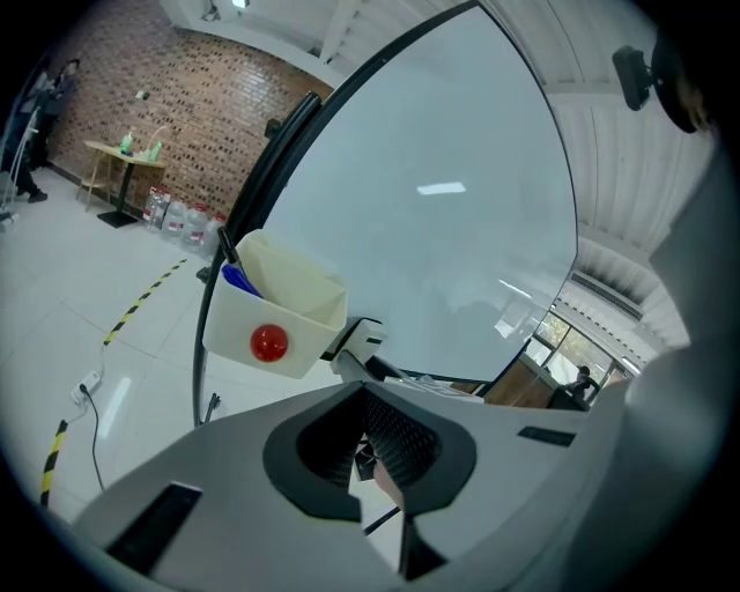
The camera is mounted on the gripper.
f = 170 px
Question: Tell me how far into the scene point (x=476, y=279) sits, measured from the camera.
Answer: Depth: 36.6 centimeters.

Question: Is point (x=471, y=206) further away from the camera than point (x=288, y=197)?
Answer: Yes

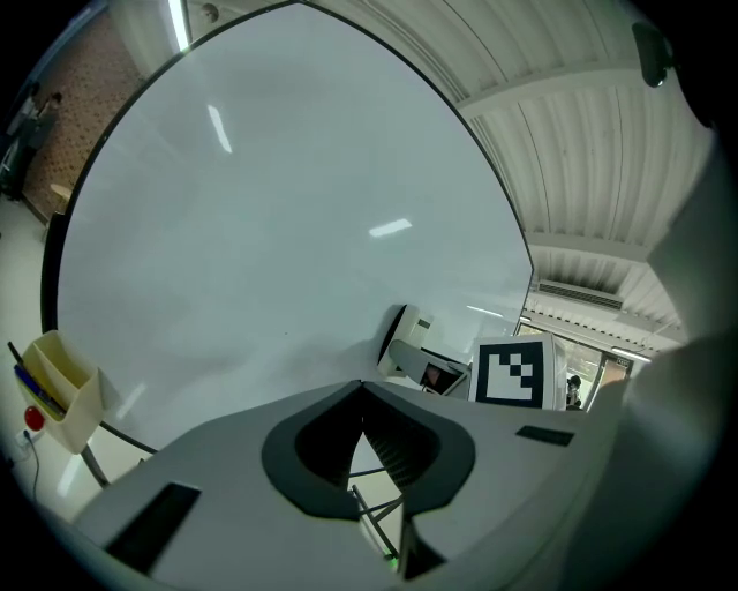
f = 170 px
Question: Tell me how far into the scene point (x=294, y=217) sits, measured from the camera.
Answer: Depth: 19.3 centimeters.

Question: Is point (x=379, y=284) further away from the camera than point (x=262, y=222)?
Answer: Yes

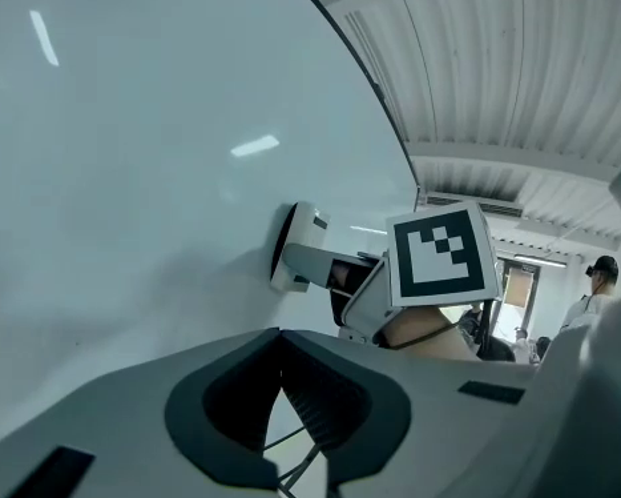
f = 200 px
Question: Tell me how far into the scene point (x=442, y=183) sits, measured from the camera.
Answer: Depth: 281.5 centimeters.

Question: Is point (x=371, y=144) further away from the camera than point (x=109, y=296)?
Answer: Yes

